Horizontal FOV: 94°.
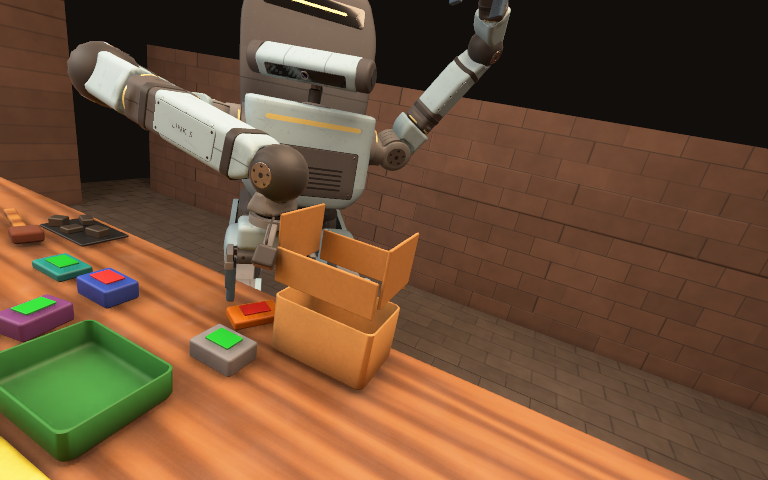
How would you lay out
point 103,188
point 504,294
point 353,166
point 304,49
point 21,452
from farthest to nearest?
point 103,188, point 504,294, point 353,166, point 304,49, point 21,452

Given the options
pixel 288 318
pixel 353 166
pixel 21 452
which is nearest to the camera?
pixel 21 452

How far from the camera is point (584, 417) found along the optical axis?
1526 millimetres

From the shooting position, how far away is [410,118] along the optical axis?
3.858ft

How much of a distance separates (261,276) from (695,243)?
7.466ft

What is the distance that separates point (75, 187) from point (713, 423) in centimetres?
403.6

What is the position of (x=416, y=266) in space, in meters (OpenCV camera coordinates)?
(0.213, 0.174, 2.366)

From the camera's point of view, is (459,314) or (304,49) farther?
(459,314)

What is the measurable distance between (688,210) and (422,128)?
1.449 meters

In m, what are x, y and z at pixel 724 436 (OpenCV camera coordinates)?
(1.489, 0.859, 1.579)

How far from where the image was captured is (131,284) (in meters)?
0.509

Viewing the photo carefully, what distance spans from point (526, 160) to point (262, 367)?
186.4 centimetres

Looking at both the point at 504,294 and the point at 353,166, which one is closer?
the point at 353,166

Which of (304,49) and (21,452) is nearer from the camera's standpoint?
(21,452)

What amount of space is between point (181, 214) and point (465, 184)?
2212mm

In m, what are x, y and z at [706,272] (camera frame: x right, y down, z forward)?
(1.558, 0.157, 1.744)

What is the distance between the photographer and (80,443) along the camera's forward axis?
29.7 centimetres

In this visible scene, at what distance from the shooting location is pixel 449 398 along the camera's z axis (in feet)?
1.482

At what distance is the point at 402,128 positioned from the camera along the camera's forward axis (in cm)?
116.9

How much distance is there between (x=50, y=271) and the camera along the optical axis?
0.527m

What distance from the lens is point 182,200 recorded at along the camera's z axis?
3.134m

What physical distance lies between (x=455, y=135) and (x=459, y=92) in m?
0.970

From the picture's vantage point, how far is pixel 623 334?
1.956 m
